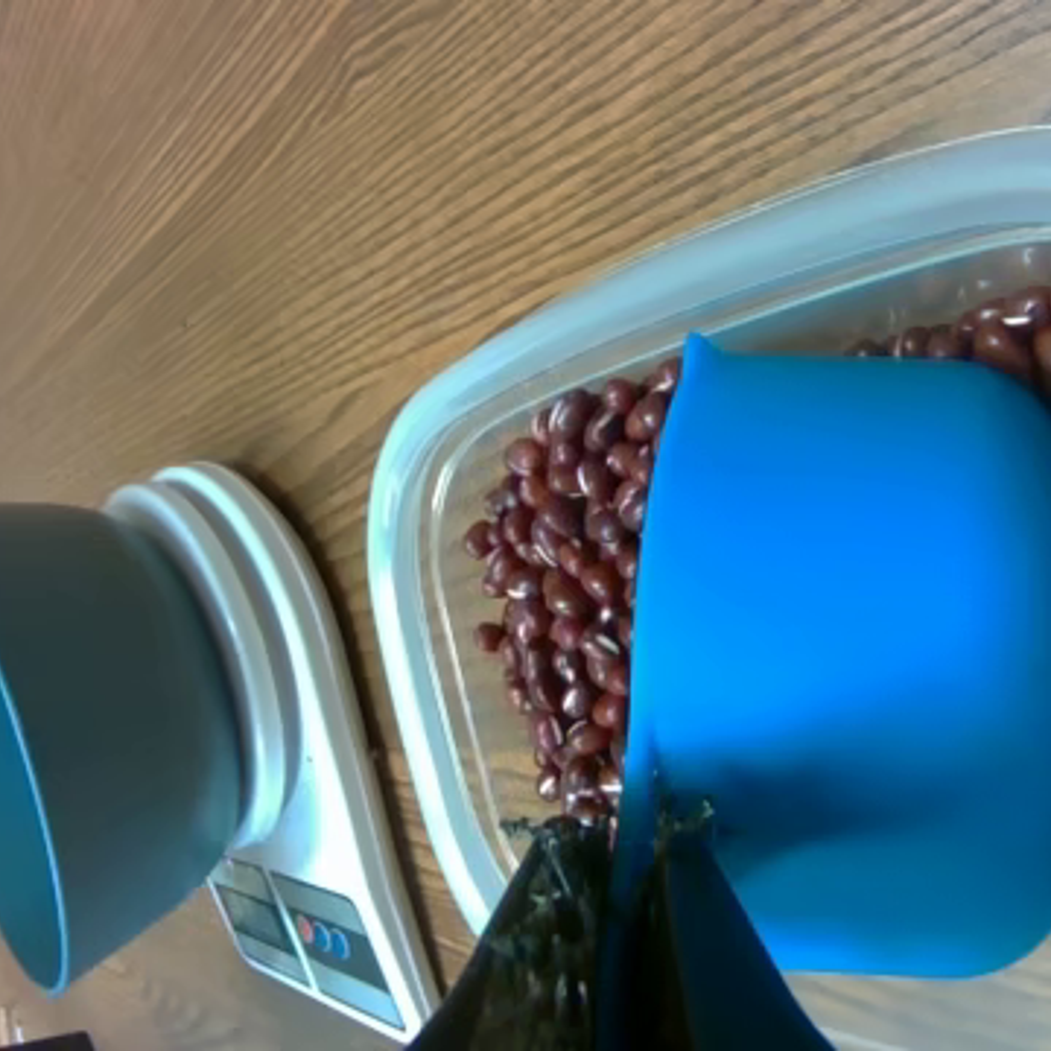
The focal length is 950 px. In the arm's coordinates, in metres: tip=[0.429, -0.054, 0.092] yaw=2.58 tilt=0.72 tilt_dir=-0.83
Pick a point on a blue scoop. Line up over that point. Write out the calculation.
Blue scoop: pixel (865, 684)
Going straight down, the gripper lands at: (712, 821)
Gap right in the image ≈ 0.012 m
Gap up in the image ≈ 0.016 m
Image right, in the arm's axes = (cos(yaw), sin(yaw)) = (cos(2.58), sin(2.58)) = (-0.846, 0.533)
Image up, in the arm's axes = (-sin(yaw), cos(yaw)) = (-0.533, -0.846)
Move = gap right × image right + gap up × image up = 0.012 × (-0.846, 0.533) + 0.016 × (-0.533, -0.846) = (-0.019, -0.007) m
Goal = tip + move = (0.429, -0.054) + (-0.019, -0.007) = (0.410, -0.061) m
Distance to move = √((-0.019)² + (-0.007)²) = 0.02025 m
Already lined up (within 0.02 m)? 0.02025 ≥ 0.02, so no
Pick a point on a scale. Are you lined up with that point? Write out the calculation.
Scale: pixel (308, 880)
Going straight down, the gripper lands at: (712, 821)
Gap right in the image ≈ -0.238 m
Gap up in the image ≈ -0.158 m
Image right, in the arm's axes = (cos(yaw), sin(yaw)) = (cos(2.58), sin(2.58)) = (-0.846, 0.533)
Image up, in the arm's axes = (-sin(yaw), cos(yaw)) = (-0.533, -0.846)
Move = gap right × image right + gap up × image up = -0.238 × (-0.846, 0.533) + (-0.158) × (-0.533, -0.846) = (0.286, 0.007) m
Goal = tip + move = (0.429, -0.054) + (0.286, 0.007) = (0.715, -0.047) m
Distance to move = √(0.286² + 0.007²) = 0.286 m
Lined up (within 0.02 m)? 0.286 ≥ 0.02, so no
